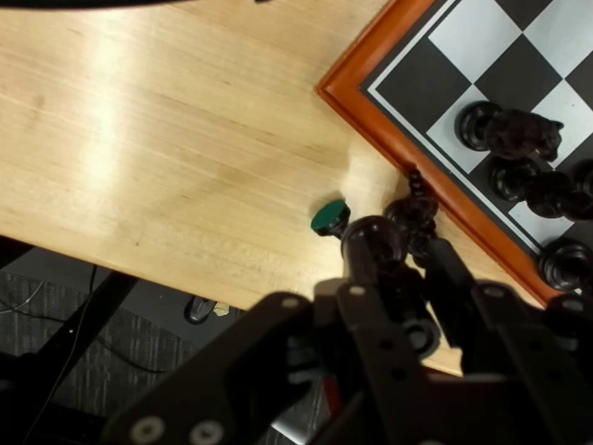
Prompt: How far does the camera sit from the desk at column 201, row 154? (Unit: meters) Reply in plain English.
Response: The z-distance from the camera to the desk at column 201, row 154 is 0.304 meters.

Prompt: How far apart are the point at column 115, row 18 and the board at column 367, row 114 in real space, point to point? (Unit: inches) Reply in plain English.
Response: Between the point at column 115, row 18 and the board at column 367, row 114, the distance is 6.5 inches.

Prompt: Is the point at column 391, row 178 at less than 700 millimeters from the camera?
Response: Yes.

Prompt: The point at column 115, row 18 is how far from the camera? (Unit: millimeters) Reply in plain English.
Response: The camera sees the point at column 115, row 18 at a depth of 281 millimeters.

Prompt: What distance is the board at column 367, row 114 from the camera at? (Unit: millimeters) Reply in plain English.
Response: From the viewpoint of this photo, the board at column 367, row 114 is 278 millimeters away.

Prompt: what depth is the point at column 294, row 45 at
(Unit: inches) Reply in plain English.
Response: The depth of the point at column 294, row 45 is 11.1 inches.

